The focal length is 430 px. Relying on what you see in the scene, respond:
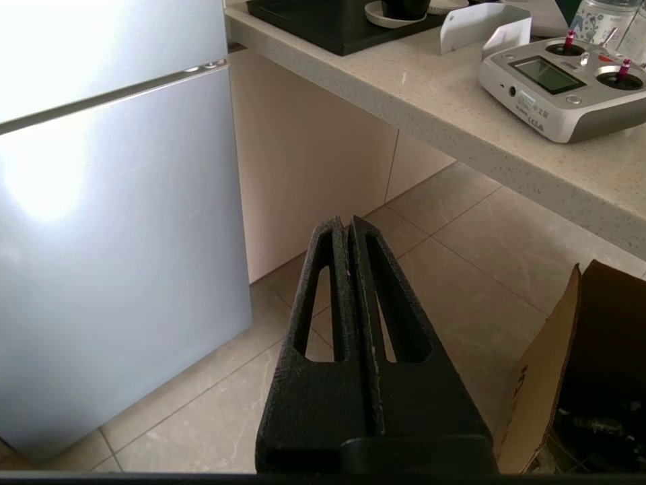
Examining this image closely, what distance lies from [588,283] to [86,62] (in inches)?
43.11

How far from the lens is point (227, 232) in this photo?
3.139 feet

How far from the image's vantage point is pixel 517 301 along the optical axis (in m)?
1.421

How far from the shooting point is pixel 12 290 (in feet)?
2.245

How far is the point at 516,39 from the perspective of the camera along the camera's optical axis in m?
0.641

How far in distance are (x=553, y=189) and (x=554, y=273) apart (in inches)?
46.08

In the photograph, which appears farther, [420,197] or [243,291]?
[420,197]

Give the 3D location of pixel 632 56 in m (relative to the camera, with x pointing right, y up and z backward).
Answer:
(0.421, 0.252, -0.598)

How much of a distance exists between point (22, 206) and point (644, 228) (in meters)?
0.787

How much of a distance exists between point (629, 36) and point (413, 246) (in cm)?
101.2

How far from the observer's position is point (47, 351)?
798 millimetres

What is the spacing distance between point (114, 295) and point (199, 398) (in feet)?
1.433

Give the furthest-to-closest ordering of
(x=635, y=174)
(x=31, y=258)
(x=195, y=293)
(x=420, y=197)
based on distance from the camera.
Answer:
(x=420, y=197) → (x=195, y=293) → (x=31, y=258) → (x=635, y=174)

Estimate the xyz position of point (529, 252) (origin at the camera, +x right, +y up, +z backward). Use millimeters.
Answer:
(731, -35, -1555)

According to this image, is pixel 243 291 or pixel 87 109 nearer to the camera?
pixel 87 109

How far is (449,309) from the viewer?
1.389 m

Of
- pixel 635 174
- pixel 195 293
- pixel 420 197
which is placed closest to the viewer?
pixel 635 174

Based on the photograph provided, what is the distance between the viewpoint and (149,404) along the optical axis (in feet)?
3.616

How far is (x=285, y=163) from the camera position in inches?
42.12

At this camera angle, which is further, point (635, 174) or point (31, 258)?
point (31, 258)

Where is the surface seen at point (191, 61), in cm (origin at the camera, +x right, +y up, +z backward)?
(-21.1, 28.9, -68.5)

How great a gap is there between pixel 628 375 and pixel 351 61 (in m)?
1.075

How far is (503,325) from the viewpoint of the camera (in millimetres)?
1360
